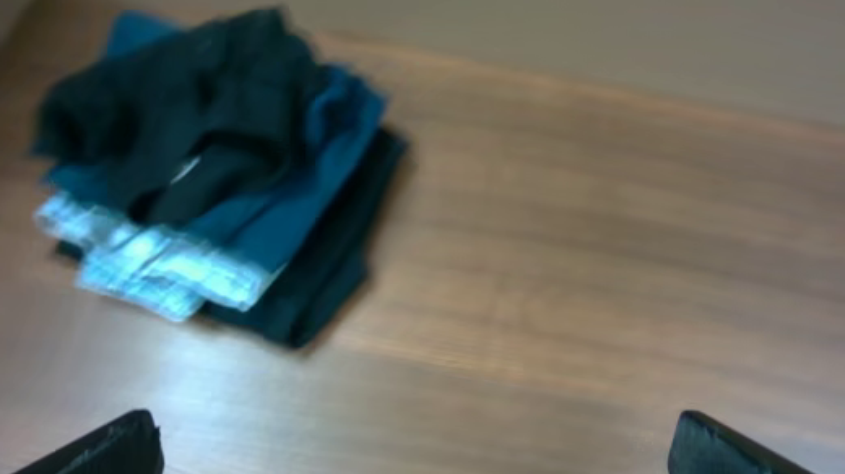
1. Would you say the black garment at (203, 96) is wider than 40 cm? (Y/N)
N.
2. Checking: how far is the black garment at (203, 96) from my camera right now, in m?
About 0.437 m.
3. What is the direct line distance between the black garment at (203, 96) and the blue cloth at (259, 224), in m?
About 0.116 m.
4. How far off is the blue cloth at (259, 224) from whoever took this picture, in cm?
About 43.9 cm.
